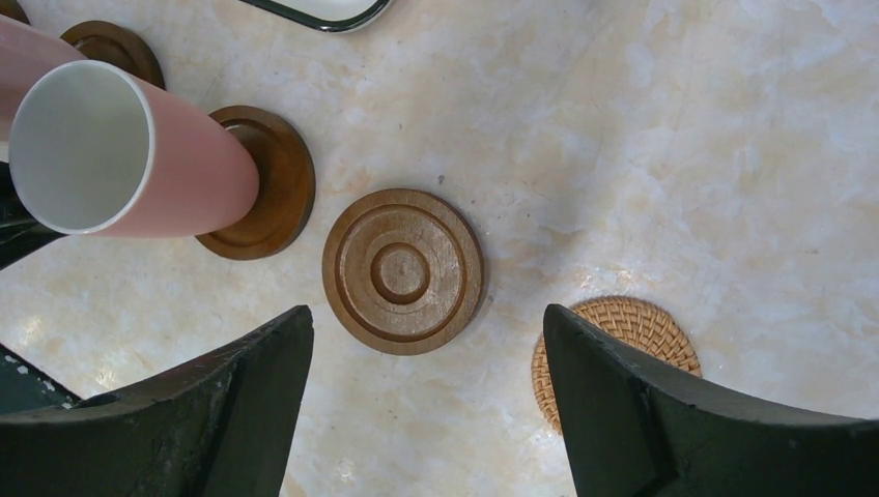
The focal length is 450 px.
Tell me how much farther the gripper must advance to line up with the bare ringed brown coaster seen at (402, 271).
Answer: Around 10.1 centimeters forward.
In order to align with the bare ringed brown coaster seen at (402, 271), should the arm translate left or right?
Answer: Going by the photo, left.
